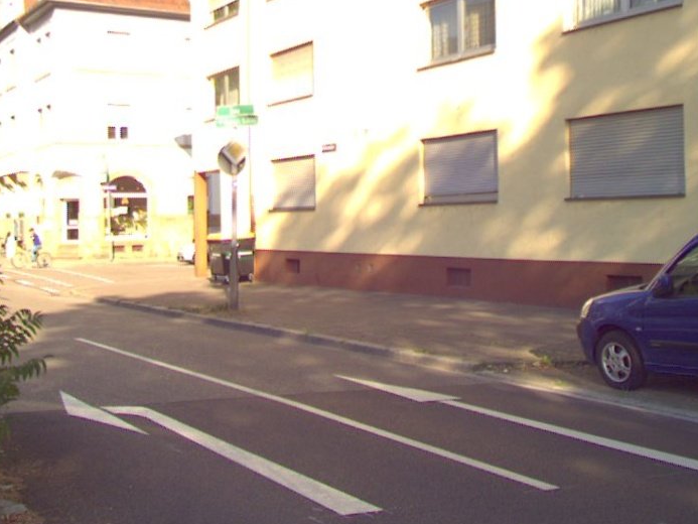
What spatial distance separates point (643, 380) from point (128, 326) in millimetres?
10107

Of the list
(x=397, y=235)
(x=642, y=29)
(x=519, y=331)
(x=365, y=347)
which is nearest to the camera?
(x=365, y=347)

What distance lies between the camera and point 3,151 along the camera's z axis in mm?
51284

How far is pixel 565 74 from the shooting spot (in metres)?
17.0

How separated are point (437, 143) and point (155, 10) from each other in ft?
98.1

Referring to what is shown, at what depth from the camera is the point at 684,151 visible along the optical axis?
1513 centimetres

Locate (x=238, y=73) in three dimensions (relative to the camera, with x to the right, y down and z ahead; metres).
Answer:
(-3.11, -5.15, 27.89)

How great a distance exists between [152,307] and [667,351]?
13.7 m

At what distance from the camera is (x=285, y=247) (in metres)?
25.8

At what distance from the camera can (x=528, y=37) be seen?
1781cm

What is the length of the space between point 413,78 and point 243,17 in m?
8.56

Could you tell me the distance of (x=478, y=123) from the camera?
19047 millimetres

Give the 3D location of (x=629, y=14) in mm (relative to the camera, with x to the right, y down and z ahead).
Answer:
(4432, -3818, 15967)

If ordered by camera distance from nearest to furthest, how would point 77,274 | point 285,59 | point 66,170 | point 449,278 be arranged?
point 449,278 → point 285,59 → point 77,274 → point 66,170

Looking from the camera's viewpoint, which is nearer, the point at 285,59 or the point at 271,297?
the point at 271,297

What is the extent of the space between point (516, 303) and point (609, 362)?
7.92 m

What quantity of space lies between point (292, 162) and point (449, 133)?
677 cm

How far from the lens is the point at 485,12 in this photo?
19.5 m

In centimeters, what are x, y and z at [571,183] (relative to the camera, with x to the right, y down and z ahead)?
(375, -129, 1714)

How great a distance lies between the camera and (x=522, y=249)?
59.6 ft

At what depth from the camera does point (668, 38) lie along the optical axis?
15.2 metres

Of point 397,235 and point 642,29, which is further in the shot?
point 397,235
